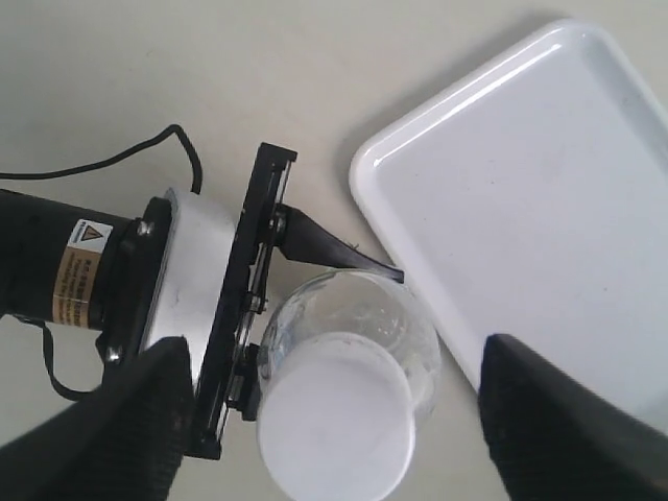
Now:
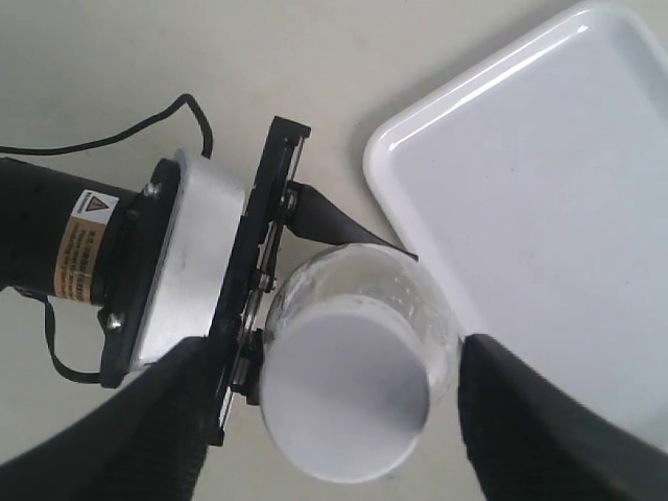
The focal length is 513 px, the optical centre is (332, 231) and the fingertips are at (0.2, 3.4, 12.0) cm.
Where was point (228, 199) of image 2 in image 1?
[218, 235]
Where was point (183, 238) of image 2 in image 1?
[176, 275]
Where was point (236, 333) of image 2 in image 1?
[230, 352]
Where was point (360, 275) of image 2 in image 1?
[348, 304]
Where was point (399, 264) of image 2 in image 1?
[385, 293]
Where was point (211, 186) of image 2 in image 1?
[201, 223]
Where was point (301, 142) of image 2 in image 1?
[288, 166]
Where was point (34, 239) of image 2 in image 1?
[32, 269]
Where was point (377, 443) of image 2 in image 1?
[367, 478]
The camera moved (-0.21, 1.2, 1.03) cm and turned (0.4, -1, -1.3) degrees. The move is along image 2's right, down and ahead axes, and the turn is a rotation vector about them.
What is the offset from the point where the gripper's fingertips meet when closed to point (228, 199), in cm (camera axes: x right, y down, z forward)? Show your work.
In image 1: (218, 235)
Lens distortion: small
Without the rotation = (218, 235) rotated by (-0.4, 1, 1.3) degrees = (227, 236)
Parallax in y = 236 − 199 = 37 px
Pixels from centre = 236 − 231 = 5 px
Depth = (focal length × move down − pixels from centre × move ahead) / parallax = (513 × 1.2 − 5 × 1.03) / 37 = (615.6 − 5.15) / 37 = 610.45 / 37 = 16.5 cm
Right of the camera = (x − centre x) × depth / focal length = (228 − 332) × 16.5 / 513 = -3.3 cm
Down from the camera = (y − centre y) × depth / focal length = (199 − 231) × 16.5 / 513 = -1.0 cm
From the fingertips = (right, down, depth) − fingertips = (-3.3, -1.0, 16.5) − (0.2, 3.4, 12.0) = (-3.5, -4.4, 4.5) cm
Between the fingers? no
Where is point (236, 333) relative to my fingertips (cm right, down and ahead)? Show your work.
In image 1: (230, 352)
Lens distortion: small
Without the rotation = (230, 352) rotated by (-0.4, 1, 1.3) degrees = (236, 353)
Parallax in y = 353 − 333 = 20 px
Pixels from centre = 353 − 231 = 122 px
Depth = (focal length × move down − pixels from centre × move ahead) / parallax = (513 × 1.2 − 122 × 1.03) / 20 = (615.6 − 125.66) / 20 = 489.94 / 20 = 24.5 cm
Right of the camera = (x − centre x) × depth / focal length = (236 − 332) × 24.5 / 513 = -4.6 cm
Down from the camera = (y − centre y) × depth / focal length = (333 − 231) × 24.5 / 513 = 4.9 cm
From the fingertips = (right, down, depth) − fingertips = (-4.6, 4.9, 24.5) − (0.2, 3.4, 12.0) = (-4.8, 1.5, 12.5) cm
Between the fingers? no
